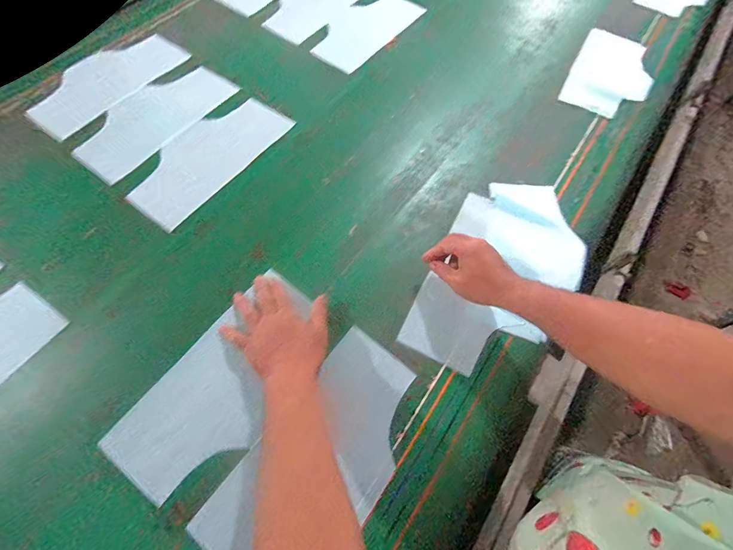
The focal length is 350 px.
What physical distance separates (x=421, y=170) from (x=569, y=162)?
1.007ft

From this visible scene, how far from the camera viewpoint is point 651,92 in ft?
2.811

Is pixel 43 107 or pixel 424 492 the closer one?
pixel 424 492

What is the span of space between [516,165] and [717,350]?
49.7 centimetres

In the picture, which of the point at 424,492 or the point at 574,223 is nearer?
the point at 424,492

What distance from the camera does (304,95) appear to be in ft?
2.499

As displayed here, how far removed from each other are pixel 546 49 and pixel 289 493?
1058 millimetres

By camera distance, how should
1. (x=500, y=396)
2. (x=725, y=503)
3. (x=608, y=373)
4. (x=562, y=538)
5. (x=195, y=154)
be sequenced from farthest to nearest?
(x=195, y=154) → (x=500, y=396) → (x=608, y=373) → (x=562, y=538) → (x=725, y=503)

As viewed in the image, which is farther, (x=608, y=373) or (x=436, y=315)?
(x=436, y=315)

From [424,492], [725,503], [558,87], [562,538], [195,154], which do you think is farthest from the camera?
[558,87]

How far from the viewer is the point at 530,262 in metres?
0.623

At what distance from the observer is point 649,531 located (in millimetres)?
281

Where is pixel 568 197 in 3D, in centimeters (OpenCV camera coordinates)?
(39.0, -15.0, 68.0)

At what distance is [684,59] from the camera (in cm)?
89.4

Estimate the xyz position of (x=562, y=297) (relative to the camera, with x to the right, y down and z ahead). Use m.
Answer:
(0.251, 0.029, 0.451)

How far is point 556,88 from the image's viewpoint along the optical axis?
81.5cm

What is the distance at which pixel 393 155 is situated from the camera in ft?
2.379

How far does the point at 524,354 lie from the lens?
1.817 feet

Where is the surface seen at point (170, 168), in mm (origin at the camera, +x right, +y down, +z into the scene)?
(-382, -207, 684)

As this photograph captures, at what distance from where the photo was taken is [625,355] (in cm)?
39.8

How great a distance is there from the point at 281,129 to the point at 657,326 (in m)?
0.704

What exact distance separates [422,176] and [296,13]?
0.629m

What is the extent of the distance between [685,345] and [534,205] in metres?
0.361
